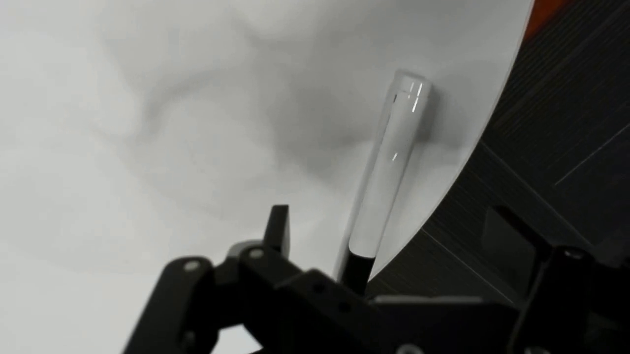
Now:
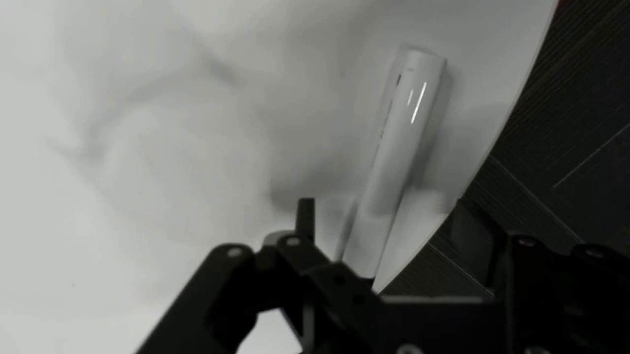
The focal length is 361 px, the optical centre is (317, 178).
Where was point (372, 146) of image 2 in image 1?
[374, 149]
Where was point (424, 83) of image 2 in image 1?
[415, 102]
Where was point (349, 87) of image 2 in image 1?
[356, 103]
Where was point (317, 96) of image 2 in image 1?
[331, 109]
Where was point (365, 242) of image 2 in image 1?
[368, 226]
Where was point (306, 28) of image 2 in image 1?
[323, 58]
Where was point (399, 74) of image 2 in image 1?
[396, 94]
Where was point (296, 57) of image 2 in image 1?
[315, 80]
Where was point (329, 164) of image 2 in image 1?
[340, 163]
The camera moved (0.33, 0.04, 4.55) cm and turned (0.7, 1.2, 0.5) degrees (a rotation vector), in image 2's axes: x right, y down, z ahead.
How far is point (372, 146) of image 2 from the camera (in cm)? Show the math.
Same point in image 1: (374, 149)
Lens distortion: small
Corrected for the turn = (374, 149) rotated by (-0.7, -1.2, -0.5) degrees = (366, 153)
Disparity in y = 153 - 146 = 7 px, too small to triangulate
Depth ~ 17.7 cm
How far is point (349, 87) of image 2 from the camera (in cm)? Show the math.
Same point in image 1: (356, 103)
Lens distortion: small
Corrected for the turn = (356, 103) rotated by (-0.7, -1.2, -0.5) degrees = (348, 107)
Disparity in y = 107 - 87 = 20 px
Pixels from centre = 107 - 178 = -71 px
Depth = (focal length * move down - pixels from centre * move ahead) / disparity = (361 * 0.04 - (-71) * 4.55) / 20 = (14.44 - (-323.05)) / 20 = 337.49 / 20 = 16.9 cm
